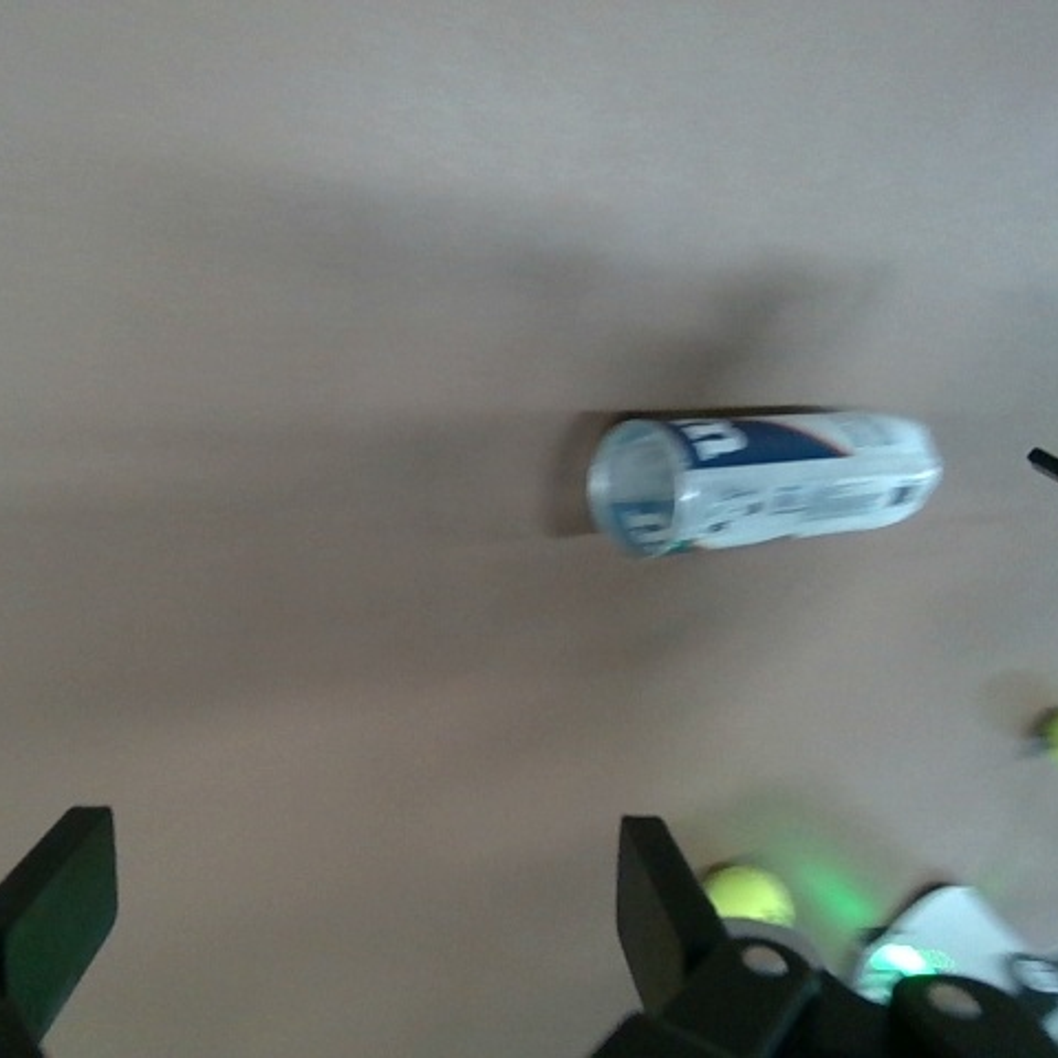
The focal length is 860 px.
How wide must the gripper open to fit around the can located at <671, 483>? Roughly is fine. Just about 7 centimetres.
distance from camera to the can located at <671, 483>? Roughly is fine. Its depth is about 46 centimetres.
